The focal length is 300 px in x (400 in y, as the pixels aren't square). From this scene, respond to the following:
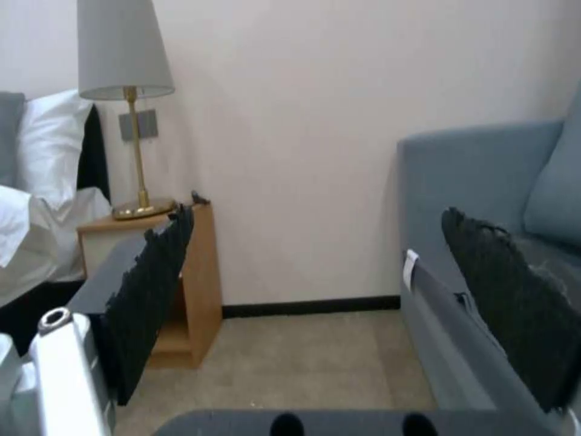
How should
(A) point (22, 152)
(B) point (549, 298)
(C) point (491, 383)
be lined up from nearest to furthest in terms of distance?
(B) point (549, 298) → (C) point (491, 383) → (A) point (22, 152)

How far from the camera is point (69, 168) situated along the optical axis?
116.9 cm

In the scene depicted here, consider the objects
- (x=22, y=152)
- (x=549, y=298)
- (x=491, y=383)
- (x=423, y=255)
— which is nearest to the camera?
(x=549, y=298)

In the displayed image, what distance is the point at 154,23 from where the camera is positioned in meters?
1.067

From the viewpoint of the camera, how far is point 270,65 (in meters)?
1.239

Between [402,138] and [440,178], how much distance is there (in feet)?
0.602

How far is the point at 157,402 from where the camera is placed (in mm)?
962

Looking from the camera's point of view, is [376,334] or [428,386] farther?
[376,334]

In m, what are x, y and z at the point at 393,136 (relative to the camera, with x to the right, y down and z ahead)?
(0.427, -0.258, 1.226)

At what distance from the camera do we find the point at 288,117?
1263mm

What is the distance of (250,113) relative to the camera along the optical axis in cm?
127.8

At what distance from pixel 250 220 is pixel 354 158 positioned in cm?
50.5

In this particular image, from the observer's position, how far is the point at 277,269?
1353mm

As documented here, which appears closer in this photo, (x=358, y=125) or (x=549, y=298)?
(x=549, y=298)

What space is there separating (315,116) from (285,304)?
25.68 inches

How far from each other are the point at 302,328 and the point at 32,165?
3.717 ft

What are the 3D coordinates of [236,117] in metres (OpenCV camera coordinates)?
(-0.239, -0.334, 1.287)

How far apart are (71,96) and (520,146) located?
5.780 feet

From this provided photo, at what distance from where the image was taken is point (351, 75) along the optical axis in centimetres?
121.0

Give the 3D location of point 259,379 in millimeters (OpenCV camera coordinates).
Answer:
(-109, 416, 1014)

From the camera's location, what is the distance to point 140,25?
1.012 metres

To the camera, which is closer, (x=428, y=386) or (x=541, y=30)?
(x=428, y=386)

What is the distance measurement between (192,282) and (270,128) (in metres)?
0.577
